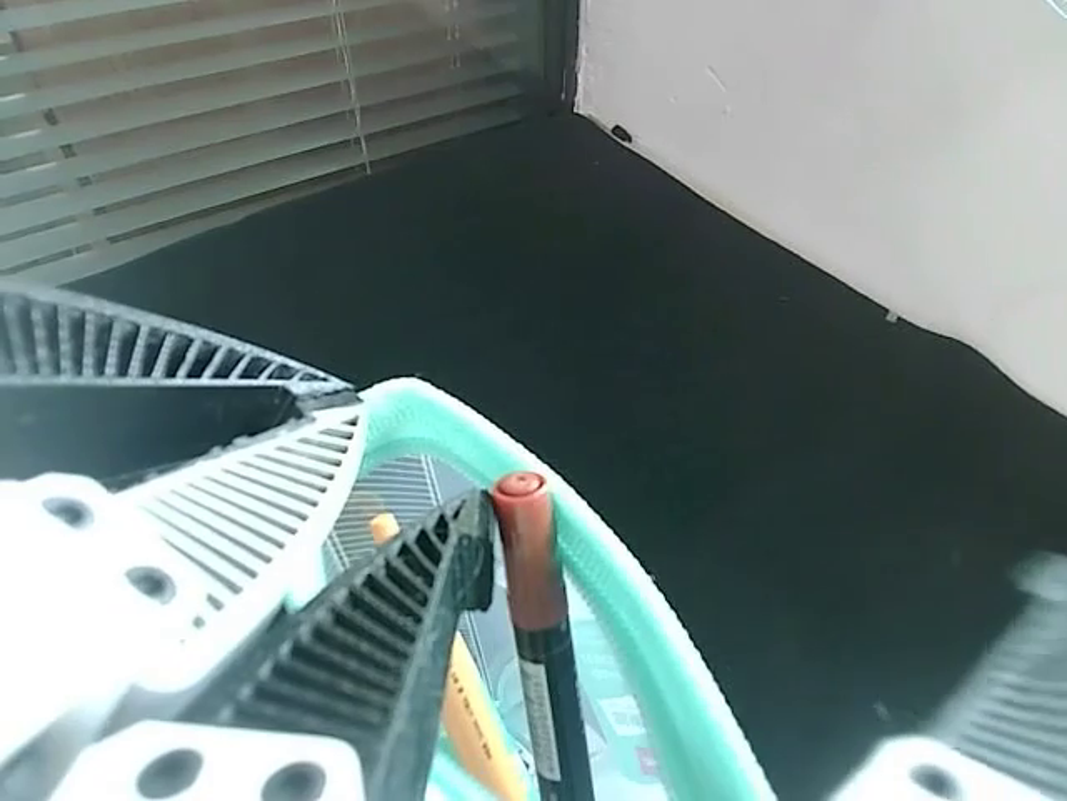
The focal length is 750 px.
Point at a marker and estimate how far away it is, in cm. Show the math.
Location: (539, 621)
Edge pixels: (516, 641), (569, 633)
Size in pixels = sqrt((569 - 516)^2 + (641 - 633)^2) = 54 px
Actual size: about 1.1 cm
Distance from the camera = focal length * actual size / size in pixels = 750 * 1.1 / 54 = 15.3 cm
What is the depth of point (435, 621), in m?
0.102
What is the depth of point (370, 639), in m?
0.094
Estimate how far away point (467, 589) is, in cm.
12.0
